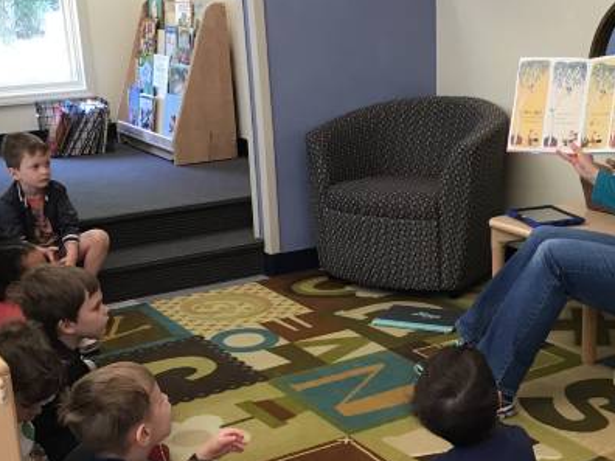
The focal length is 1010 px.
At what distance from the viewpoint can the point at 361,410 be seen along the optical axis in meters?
3.16

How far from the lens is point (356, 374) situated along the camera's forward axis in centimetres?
345

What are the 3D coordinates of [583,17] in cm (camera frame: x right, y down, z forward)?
(109, -84, 399)

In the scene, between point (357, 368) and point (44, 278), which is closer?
point (44, 278)

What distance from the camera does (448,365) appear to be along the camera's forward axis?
1.99 m

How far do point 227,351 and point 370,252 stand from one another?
0.84 metres

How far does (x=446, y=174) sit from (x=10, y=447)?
246 cm

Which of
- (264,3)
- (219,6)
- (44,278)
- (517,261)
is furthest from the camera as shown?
(219,6)

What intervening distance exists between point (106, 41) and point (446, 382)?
5524mm

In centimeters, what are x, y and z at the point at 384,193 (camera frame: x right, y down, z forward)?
(32, -15, 422)

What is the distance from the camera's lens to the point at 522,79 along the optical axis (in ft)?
11.6

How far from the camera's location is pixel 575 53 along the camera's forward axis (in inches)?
159

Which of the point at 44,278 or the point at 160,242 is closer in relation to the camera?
the point at 44,278

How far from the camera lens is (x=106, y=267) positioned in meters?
4.44

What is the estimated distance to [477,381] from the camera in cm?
194

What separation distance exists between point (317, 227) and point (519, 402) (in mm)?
1565

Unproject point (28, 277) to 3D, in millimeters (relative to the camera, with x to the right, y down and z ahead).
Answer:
(-737, 126, 2753)

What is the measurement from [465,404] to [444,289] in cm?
227

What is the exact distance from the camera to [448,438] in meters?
1.97

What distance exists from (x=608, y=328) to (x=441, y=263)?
721 millimetres

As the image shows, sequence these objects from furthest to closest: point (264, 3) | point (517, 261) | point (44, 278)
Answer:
point (264, 3)
point (517, 261)
point (44, 278)

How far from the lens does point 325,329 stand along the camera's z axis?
3915mm

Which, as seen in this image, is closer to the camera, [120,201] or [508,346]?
[508,346]
